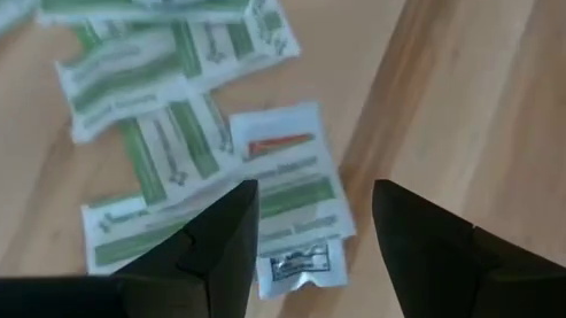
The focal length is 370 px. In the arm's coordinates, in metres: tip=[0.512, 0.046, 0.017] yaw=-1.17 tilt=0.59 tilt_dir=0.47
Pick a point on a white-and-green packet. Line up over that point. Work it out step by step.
White-and-green packet: at (288, 189)
Where the gripper would land: (319, 196)
Gap right in the image ≈ -0.010 m
Gap up in the image ≈ 0.002 m
Image right, in the arm's axes = (cos(yaw), sin(yaw)) = (cos(-1.17), sin(-1.17)) = (0.390, -0.921)
Image up, in the arm's axes = (-sin(yaw), cos(yaw)) = (0.921, 0.390)
Move = gap right × image right + gap up × image up = -0.010 × (0.390, -0.921) + 0.002 × (0.921, 0.390) = (-0.002, 0.010) m
Goal = tip + move = (0.512, 0.046) + (-0.002, 0.010) = (0.510, 0.056) m
Distance to move = √((-0.002)² + 0.010²) = 0.010 m
Lined up before moving (within 0.02 m)? 0.010 < 0.02, so yes
